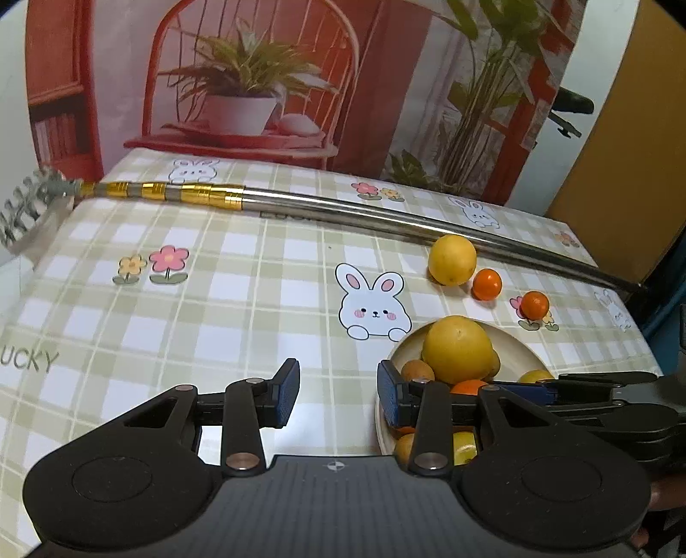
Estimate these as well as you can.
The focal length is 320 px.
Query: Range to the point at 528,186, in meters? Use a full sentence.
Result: The point at 528,186 lies at roughly 1.017 m from the camera.
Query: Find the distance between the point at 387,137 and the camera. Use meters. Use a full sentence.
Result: Along the camera's viewing axis, the point at 387,137 is 0.636 m out.
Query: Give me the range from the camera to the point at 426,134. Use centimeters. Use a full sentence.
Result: The point at 426,134 lies at roughly 63.3 cm from the camera.
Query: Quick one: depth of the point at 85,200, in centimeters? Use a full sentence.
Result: The point at 85,200 is at a depth of 31.9 cm.
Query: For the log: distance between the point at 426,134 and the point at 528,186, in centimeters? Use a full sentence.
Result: The actual distance between the point at 426,134 and the point at 528,186 is close to 66.0 cm.
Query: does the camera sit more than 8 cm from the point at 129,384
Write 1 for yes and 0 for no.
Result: 1
